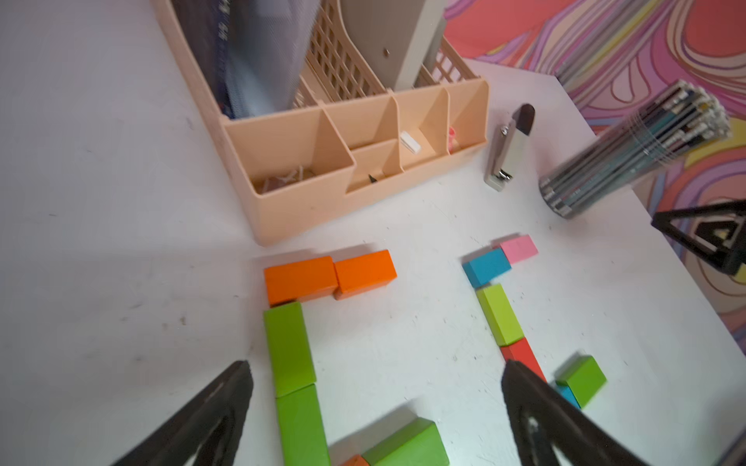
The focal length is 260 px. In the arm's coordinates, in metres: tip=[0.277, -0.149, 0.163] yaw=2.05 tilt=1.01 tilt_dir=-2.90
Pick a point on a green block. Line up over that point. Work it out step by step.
Green block: at (293, 374)
Where the gripper would land: (316, 377)
Error right in the image ≈ -0.017 m
Error up in the image ≈ 0.003 m
Image right, in the arm's axes = (cos(yaw), sin(yaw)) = (cos(2.05), sin(2.05)) = (-0.461, 0.887)
Image up, in the arm's axes = (-sin(yaw), cos(yaw)) = (-0.887, -0.461)
Move = error right * image right + error up * image up = -0.017 * (-0.461, 0.887) + 0.003 * (-0.887, -0.461) = (0.005, -0.016) m
Goal = tip + move = (0.277, -0.149) + (0.005, -0.016) = (0.282, -0.165) m
Distance to move = sqrt(0.005^2 + (-0.016)^2) = 0.017 m
Lined up before the move (within 0.02 m)? 0.017 < 0.02, so yes
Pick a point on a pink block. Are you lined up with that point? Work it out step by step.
Pink block: at (519, 248)
Where the gripper would land: (316, 377)
Error right in the image ≈ 0.251 m
Error up in the image ≈ 0.141 m
Image right, in the arm's axes = (cos(yaw), sin(yaw)) = (cos(2.05), sin(2.05)) = (-0.461, 0.887)
Image up, in the arm's axes = (-sin(yaw), cos(yaw)) = (-0.887, -0.461)
Move = error right * image right + error up * image up = 0.251 * (-0.461, 0.887) + 0.141 * (-0.887, -0.461) = (-0.241, 0.158) m
Goal = tip + move = (0.277, -0.149) + (-0.241, 0.158) = (0.036, 0.009) m
Distance to move = sqrt((-0.241)^2 + 0.158^2) = 0.288 m
Lined up (within 0.02 m)? 0.288 >= 0.02, so no
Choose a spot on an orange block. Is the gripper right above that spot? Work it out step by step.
Orange block: at (366, 272)
Where the gripper would land: (316, 377)
Error right in the image ≈ 0.038 m
Error up in the image ≈ 0.082 m
Image right, in the arm's axes = (cos(yaw), sin(yaw)) = (cos(2.05), sin(2.05)) = (-0.461, 0.887)
Image up, in the arm's axes = (-sin(yaw), cos(yaw)) = (-0.887, -0.461)
Move = error right * image right + error up * image up = 0.038 * (-0.461, 0.887) + 0.082 * (-0.887, -0.461) = (-0.090, -0.004) m
Goal = tip + move = (0.277, -0.149) + (-0.090, -0.004) = (0.187, -0.153) m
Distance to move = sqrt((-0.090)^2 + (-0.004)^2) = 0.090 m
Lined up (within 0.02 m)? 0.090 >= 0.02, so no
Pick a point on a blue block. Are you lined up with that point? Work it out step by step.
Blue block: at (490, 264)
Where the gripper would land: (316, 377)
Error right in the image ≈ 0.199 m
Error up in the image ≈ 0.114 m
Image right, in the arm's axes = (cos(yaw), sin(yaw)) = (cos(2.05), sin(2.05)) = (-0.461, 0.887)
Image up, in the arm's axes = (-sin(yaw), cos(yaw)) = (-0.887, -0.461)
Move = error right * image right + error up * image up = 0.199 * (-0.461, 0.887) + 0.114 * (-0.887, -0.461) = (-0.193, 0.124) m
Goal = tip + move = (0.277, -0.149) + (-0.193, 0.124) = (0.084, -0.025) m
Distance to move = sqrt((-0.193)^2 + 0.124^2) = 0.229 m
Lined up (within 0.02 m)? 0.229 >= 0.02, so no
